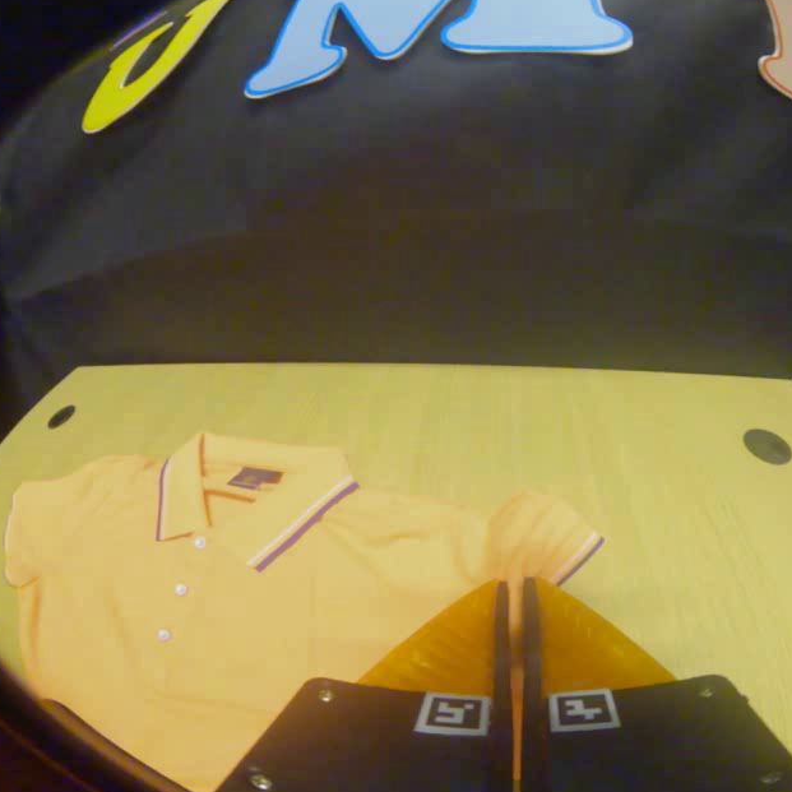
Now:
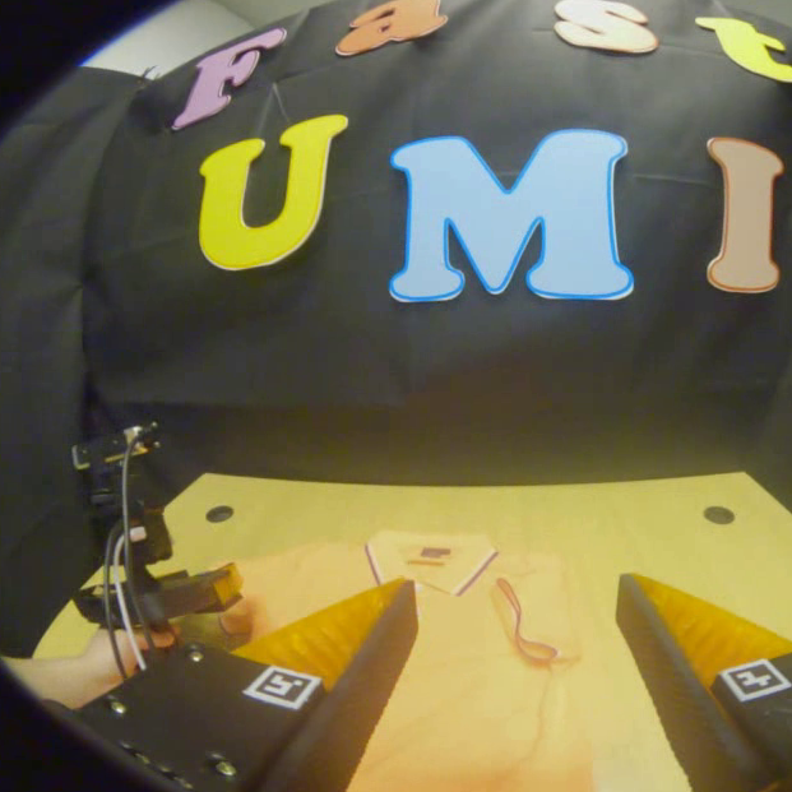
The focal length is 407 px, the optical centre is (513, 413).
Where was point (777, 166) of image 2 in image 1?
out of view
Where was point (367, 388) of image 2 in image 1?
[210, 223]
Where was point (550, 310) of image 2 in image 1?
[479, 71]
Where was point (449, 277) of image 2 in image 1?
[325, 55]
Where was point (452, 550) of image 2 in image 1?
[283, 474]
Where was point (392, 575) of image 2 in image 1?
[176, 518]
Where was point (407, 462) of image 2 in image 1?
[267, 330]
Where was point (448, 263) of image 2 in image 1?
[326, 41]
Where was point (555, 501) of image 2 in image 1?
[484, 396]
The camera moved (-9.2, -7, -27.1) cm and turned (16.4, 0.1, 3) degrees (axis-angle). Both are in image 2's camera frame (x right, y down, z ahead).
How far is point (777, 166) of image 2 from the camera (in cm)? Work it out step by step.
Match in image 1: out of view, so can't triangulate
Estimated depth ≈ 44.9 cm
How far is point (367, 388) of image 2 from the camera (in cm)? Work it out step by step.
Match in image 1: (210, 223)
Lens distortion: too large to triangulate
Estimated depth ≈ 60.1 cm
